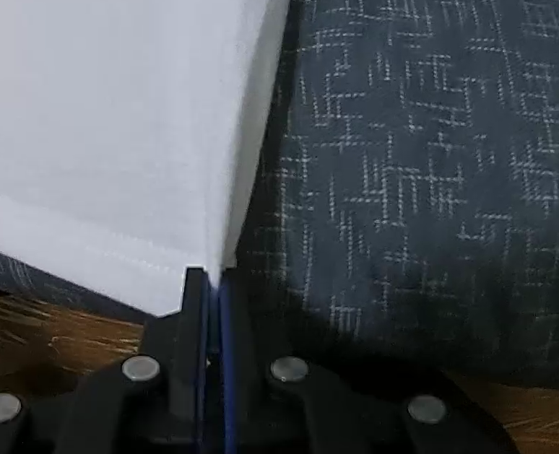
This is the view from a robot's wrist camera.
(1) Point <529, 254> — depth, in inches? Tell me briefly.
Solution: Approximately 5.3 in.
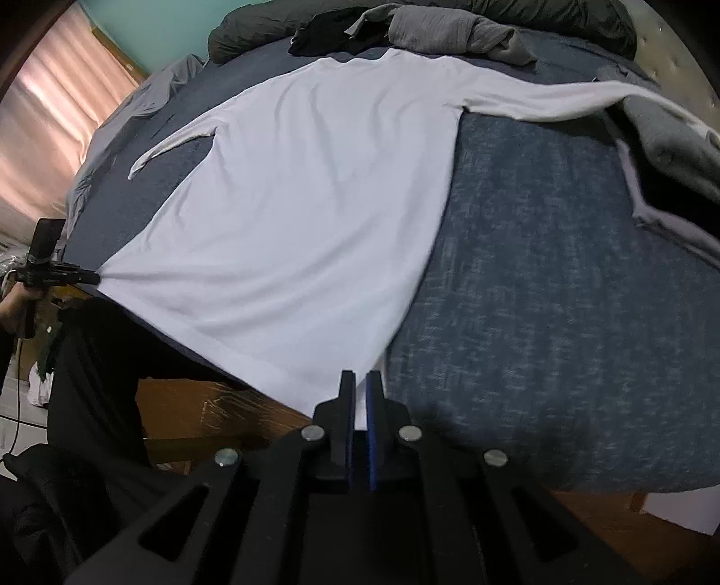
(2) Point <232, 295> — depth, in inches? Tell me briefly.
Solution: Approximately 11.2 in.
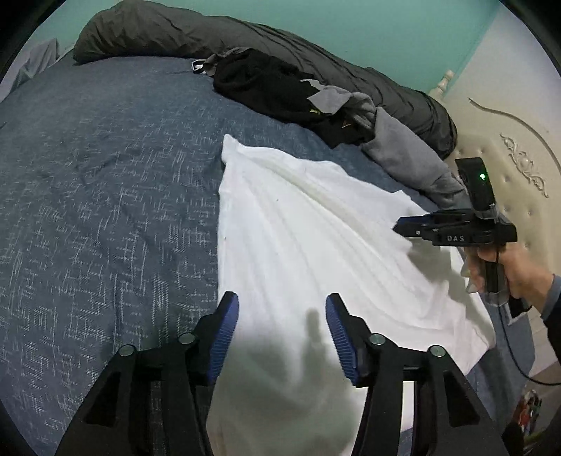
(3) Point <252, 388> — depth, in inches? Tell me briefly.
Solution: Approximately 4.6 in.
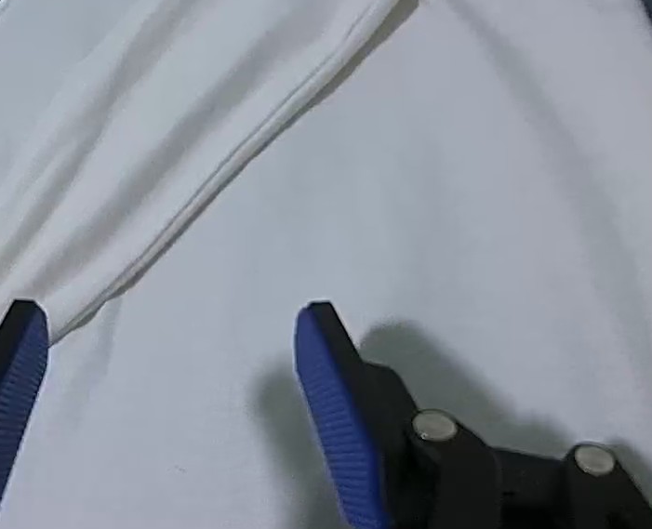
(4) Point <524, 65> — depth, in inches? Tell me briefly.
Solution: Approximately 6.0 in.
